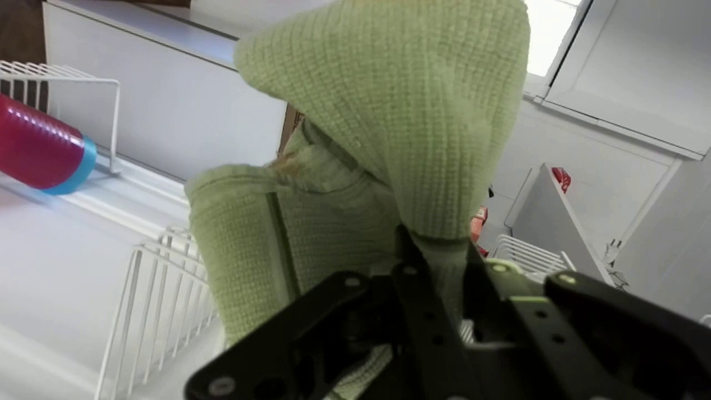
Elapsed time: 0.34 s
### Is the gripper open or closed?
The gripper is closed.

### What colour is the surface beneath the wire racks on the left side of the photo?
White

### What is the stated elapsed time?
The stated elapsed time is 0.34 s.

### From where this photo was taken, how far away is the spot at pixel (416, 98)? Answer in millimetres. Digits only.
116

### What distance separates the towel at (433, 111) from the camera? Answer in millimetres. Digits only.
116

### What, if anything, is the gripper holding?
The gripper is holding a green, textured cloth.

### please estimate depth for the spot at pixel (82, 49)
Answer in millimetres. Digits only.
1061

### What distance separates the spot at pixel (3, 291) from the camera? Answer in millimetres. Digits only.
296

